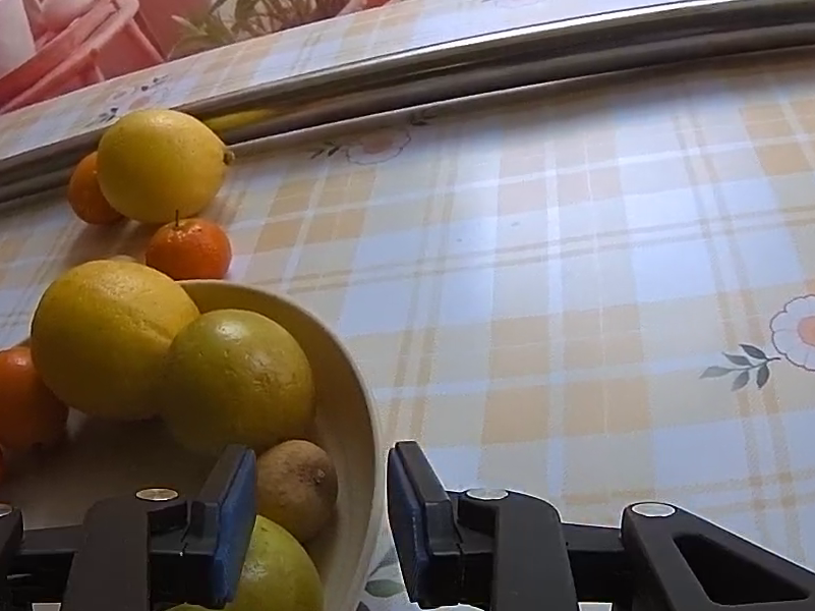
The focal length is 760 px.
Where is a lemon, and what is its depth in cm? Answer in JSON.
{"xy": [108, 322], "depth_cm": 23.7}
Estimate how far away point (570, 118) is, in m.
0.31
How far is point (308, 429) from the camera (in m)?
0.21
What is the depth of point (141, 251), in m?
0.36
